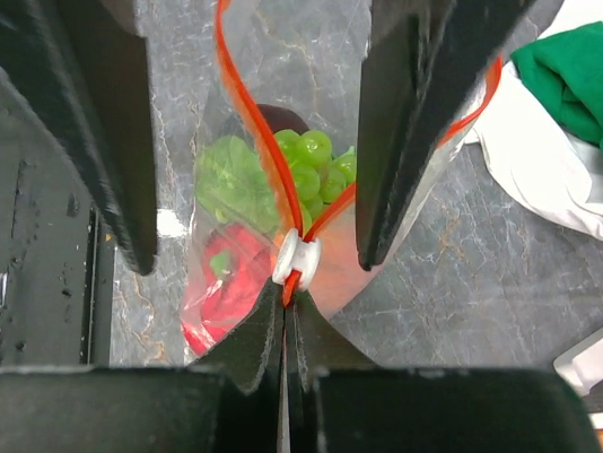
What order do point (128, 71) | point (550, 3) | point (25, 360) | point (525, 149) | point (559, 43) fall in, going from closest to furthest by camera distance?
1. point (128, 71)
2. point (25, 360)
3. point (525, 149)
4. point (559, 43)
5. point (550, 3)

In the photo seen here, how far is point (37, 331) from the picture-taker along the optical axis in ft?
1.119

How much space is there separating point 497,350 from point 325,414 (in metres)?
0.422

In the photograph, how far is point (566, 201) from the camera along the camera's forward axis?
0.406 metres

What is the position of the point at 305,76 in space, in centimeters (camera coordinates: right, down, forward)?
(0.4, -14.9, 43.8)

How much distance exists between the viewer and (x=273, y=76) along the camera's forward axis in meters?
0.432

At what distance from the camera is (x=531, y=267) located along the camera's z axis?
16.91 inches

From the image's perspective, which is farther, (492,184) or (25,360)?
(492,184)

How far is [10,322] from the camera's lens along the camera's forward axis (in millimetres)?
339

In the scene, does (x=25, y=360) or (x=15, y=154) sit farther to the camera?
(x=15, y=154)

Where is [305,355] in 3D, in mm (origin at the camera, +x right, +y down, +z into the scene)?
(1, 25, 84)

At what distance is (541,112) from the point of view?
1.411 feet

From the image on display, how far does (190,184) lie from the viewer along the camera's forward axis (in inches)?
15.44

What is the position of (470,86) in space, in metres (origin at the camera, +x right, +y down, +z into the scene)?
(0.030, -0.025, 0.078)

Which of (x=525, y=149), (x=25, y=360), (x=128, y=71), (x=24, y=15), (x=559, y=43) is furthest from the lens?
(x=559, y=43)

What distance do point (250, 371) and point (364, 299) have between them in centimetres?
32.6

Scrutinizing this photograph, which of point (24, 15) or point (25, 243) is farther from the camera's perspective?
point (25, 243)

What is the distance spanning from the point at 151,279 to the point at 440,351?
0.854 feet

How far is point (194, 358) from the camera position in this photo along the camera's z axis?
0.358 meters

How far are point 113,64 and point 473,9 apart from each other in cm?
6.7

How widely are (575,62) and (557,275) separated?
21.0 centimetres

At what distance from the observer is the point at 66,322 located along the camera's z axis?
0.347 meters

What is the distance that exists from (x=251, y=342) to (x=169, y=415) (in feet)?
0.200
